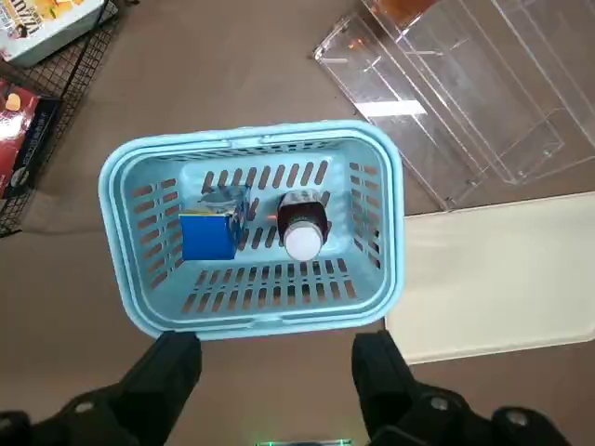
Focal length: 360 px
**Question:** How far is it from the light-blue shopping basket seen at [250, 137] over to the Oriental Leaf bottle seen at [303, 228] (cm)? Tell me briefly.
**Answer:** The distance is about 11.0 cm.

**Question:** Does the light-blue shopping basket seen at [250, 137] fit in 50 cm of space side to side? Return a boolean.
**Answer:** true

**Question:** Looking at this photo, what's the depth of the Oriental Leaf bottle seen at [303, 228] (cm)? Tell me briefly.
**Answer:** Somewhere near 36.8 cm.

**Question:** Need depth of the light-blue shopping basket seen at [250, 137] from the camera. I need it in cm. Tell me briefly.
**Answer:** Maybe 37.4 cm.

